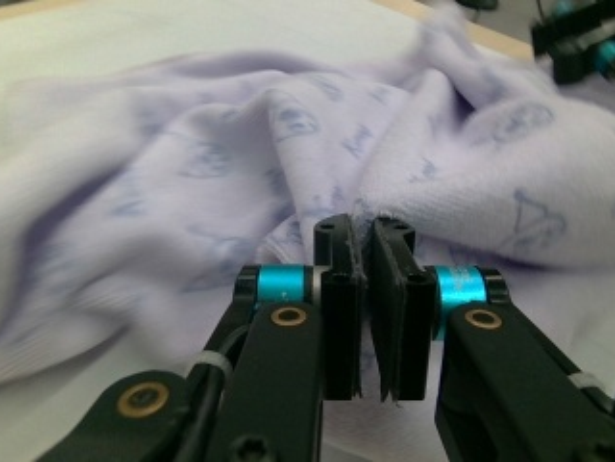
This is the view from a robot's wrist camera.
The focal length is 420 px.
Under 71 cm from the camera, pixel (150,41)?
a) No
b) Yes
b)
Camera-to-pixel (152,49) range?
a) 87.2 cm
b) 147.2 cm
c) 51.7 cm
d) 30.6 cm
d)
Which of these is closer to the viewer: pixel (185,335) or pixel (498,289)?
a) pixel (498,289)
b) pixel (185,335)
a)
